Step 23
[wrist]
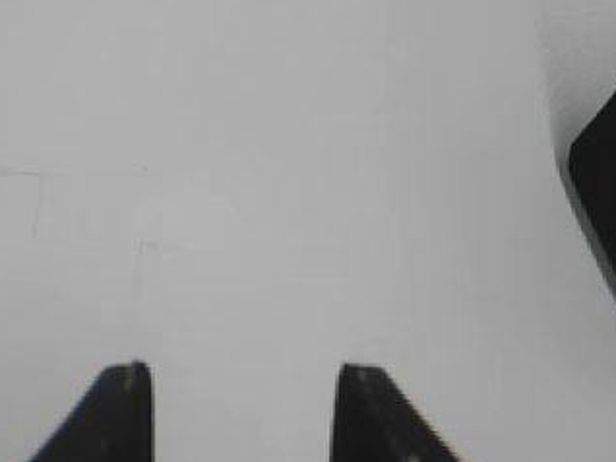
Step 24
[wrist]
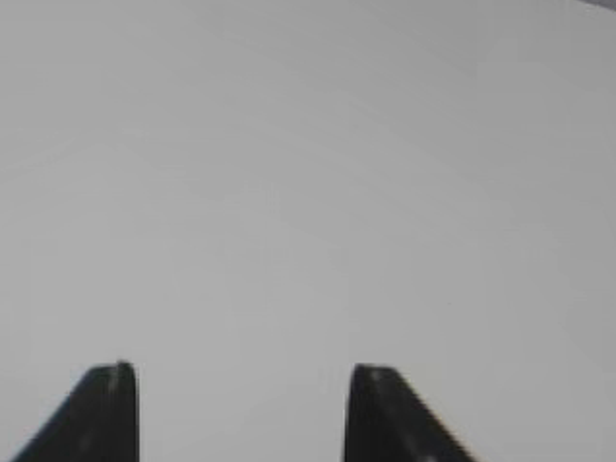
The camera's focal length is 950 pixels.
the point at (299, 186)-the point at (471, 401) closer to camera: point at (471, 401)
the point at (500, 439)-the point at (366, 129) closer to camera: point at (500, 439)
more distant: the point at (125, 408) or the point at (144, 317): point at (144, 317)
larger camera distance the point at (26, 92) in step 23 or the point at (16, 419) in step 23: point at (26, 92) in step 23
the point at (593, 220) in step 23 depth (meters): 0.383
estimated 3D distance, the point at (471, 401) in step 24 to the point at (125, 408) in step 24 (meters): 0.332
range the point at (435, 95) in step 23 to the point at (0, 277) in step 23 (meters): 0.201
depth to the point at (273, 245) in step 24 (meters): 0.451
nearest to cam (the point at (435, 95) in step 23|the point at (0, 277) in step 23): point at (0, 277) in step 23
